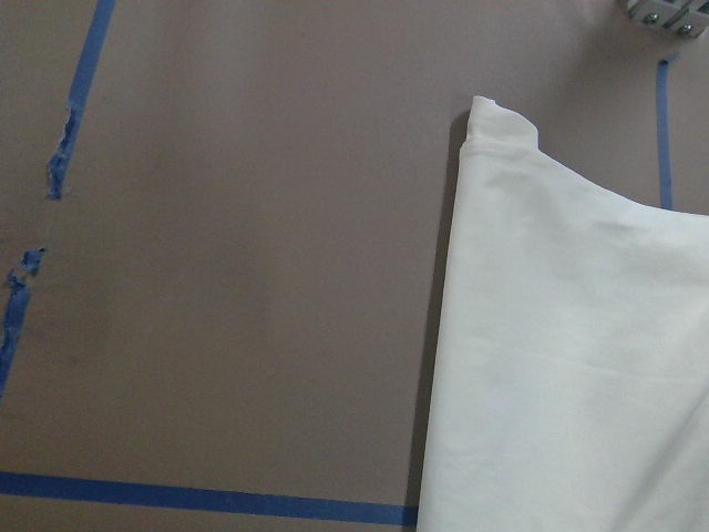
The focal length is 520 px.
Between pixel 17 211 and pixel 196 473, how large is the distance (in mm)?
168

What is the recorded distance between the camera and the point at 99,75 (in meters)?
0.30

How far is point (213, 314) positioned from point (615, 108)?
0.33m

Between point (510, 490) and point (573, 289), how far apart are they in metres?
0.13

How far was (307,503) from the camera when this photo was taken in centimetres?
26.9

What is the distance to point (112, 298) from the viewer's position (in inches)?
10.75

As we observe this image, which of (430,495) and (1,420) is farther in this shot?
(430,495)

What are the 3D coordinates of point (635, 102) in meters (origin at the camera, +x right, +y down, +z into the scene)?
(0.213, -0.126, 0.390)

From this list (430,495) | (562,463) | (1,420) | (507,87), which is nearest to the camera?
(1,420)

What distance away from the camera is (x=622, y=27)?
1.330 feet

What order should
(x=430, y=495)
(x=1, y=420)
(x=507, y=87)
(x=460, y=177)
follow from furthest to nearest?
1. (x=507, y=87)
2. (x=460, y=177)
3. (x=430, y=495)
4. (x=1, y=420)

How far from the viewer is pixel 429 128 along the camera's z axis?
1.126 ft

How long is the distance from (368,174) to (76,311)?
182mm

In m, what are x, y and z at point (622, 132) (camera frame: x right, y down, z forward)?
(0.197, -0.101, 0.380)

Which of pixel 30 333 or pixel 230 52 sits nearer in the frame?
pixel 30 333

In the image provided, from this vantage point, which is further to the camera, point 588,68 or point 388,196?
point 588,68

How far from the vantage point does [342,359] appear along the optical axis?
292 mm

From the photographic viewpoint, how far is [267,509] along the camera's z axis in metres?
0.27

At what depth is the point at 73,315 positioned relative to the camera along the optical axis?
267mm

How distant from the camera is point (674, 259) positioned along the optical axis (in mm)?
364

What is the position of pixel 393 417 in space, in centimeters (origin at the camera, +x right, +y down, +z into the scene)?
(2.2, 8.4, 29.1)

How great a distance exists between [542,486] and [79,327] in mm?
271

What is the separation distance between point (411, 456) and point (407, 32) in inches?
10.91
